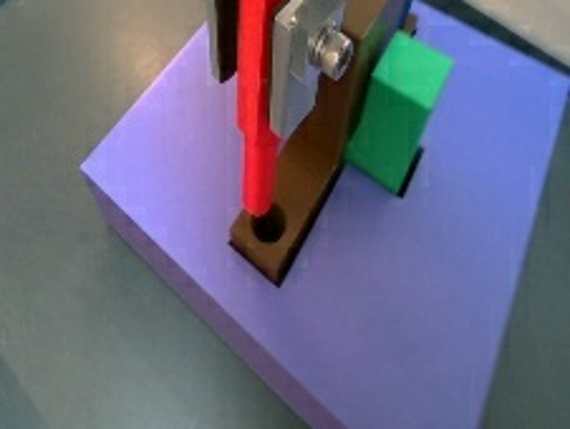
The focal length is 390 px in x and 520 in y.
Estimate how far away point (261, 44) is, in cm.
13.0
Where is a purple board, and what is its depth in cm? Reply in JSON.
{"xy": [384, 331], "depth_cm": 19.3}
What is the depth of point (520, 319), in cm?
24.8
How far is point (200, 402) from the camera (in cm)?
23.2
